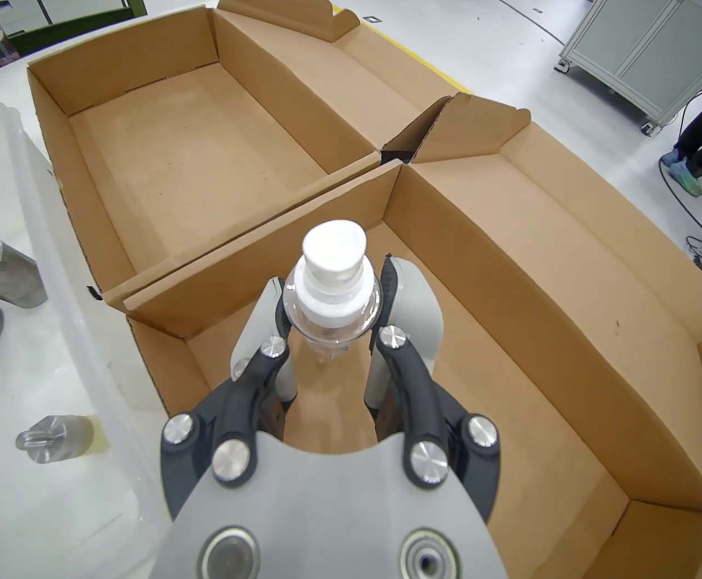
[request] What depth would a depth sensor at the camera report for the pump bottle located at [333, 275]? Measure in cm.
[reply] 8.1
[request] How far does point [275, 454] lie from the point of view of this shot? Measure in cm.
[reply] 5.9
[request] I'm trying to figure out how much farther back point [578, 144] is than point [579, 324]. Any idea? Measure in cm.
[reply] 119.7
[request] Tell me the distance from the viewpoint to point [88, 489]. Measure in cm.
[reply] 15.4
